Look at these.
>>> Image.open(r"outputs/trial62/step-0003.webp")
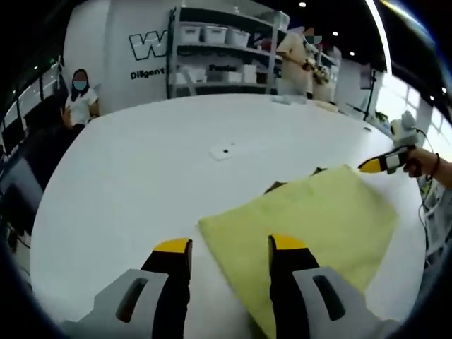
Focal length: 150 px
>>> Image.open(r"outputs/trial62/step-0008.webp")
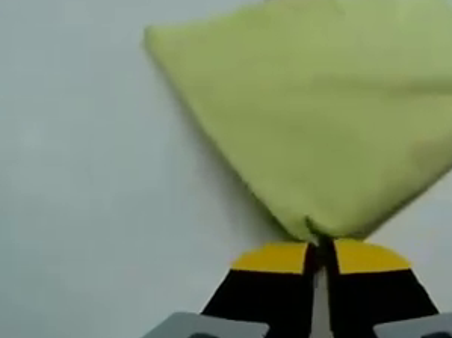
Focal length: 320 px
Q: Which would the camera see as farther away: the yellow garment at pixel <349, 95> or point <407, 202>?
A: The yellow garment at pixel <349, 95>.
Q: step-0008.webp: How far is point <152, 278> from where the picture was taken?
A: 126 millimetres.
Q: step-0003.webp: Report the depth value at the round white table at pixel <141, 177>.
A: 225 millimetres.
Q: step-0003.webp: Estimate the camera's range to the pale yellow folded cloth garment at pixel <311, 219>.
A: 178 millimetres.
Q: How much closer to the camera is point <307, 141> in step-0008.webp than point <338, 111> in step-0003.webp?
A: 874 millimetres.
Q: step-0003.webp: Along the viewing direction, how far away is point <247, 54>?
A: 2200 millimetres.
